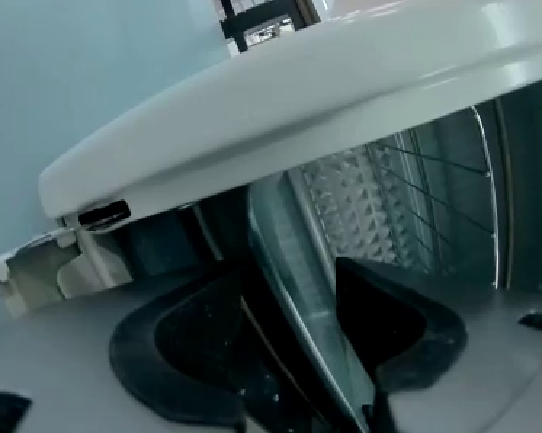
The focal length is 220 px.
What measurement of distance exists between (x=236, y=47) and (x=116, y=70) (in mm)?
547

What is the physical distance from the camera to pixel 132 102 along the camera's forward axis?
0.461 ft

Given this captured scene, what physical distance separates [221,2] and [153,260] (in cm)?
74.2

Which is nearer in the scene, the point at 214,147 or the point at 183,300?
the point at 214,147

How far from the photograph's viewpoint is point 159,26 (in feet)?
0.58

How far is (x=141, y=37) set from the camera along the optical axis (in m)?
0.15

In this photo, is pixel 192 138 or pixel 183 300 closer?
pixel 192 138

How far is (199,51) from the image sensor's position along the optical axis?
0.894 feet

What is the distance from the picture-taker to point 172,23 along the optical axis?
20.4cm

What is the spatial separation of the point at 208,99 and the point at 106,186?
3.8 cm

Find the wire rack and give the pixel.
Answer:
(441, 175)

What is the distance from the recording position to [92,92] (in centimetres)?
10.5

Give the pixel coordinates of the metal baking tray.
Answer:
(310, 275)

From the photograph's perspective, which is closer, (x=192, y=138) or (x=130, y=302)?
(x=192, y=138)

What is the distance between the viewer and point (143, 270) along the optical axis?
120 millimetres

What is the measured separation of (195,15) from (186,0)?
3.2cm

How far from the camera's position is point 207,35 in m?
0.32

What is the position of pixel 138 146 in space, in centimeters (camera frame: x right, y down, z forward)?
(-3.0, -1.4, 4.5)

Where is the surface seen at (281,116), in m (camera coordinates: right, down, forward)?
(0.002, -0.019, 0.038)
